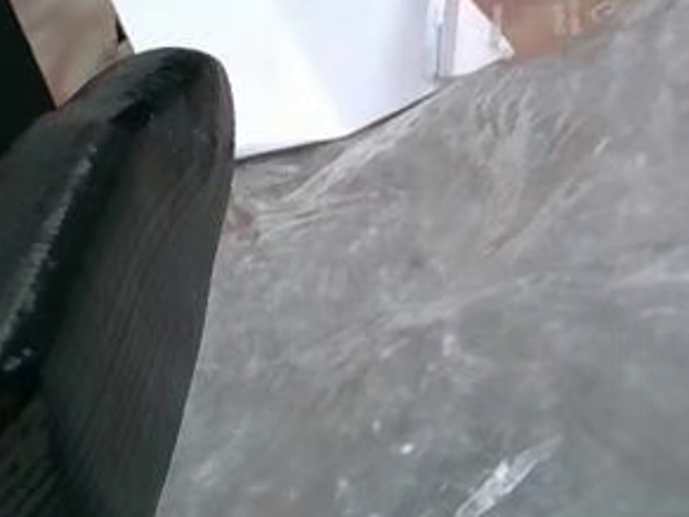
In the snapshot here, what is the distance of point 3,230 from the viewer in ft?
0.214

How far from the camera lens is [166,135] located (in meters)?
0.079

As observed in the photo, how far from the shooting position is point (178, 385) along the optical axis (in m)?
0.082

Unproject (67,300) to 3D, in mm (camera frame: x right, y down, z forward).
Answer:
(-17, 3, 62)

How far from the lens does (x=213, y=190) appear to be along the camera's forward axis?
0.093 m

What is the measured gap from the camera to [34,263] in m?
0.063

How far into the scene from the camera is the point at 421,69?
0.257 metres

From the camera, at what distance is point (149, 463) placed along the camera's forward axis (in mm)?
76

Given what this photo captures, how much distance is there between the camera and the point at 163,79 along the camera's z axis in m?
0.084

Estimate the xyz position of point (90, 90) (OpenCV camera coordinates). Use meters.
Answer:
(-0.021, -0.014, 0.082)

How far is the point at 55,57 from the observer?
0.321 metres
